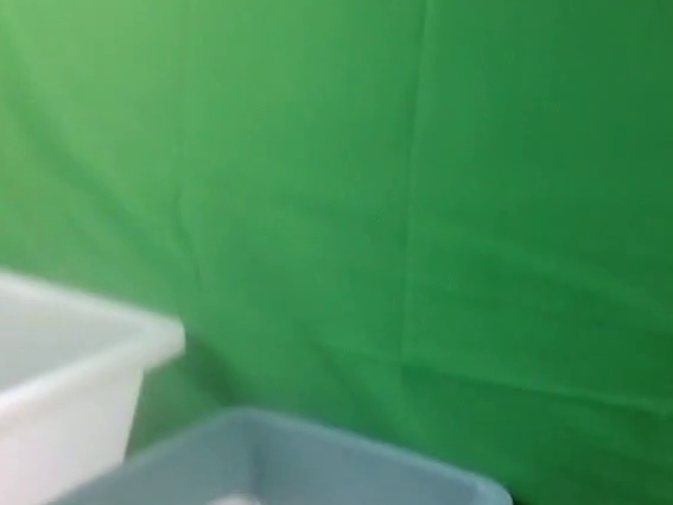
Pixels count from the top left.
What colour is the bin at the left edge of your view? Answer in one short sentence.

The bin at the left edge is white.

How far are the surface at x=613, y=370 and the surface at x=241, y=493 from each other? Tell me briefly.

Roughly 0.280m.

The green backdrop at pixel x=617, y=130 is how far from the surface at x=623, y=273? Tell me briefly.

About 0.088m apart.

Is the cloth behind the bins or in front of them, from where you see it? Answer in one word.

Behind

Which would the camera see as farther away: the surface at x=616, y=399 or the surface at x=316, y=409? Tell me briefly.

the surface at x=316, y=409

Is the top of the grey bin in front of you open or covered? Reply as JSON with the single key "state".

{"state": "open"}

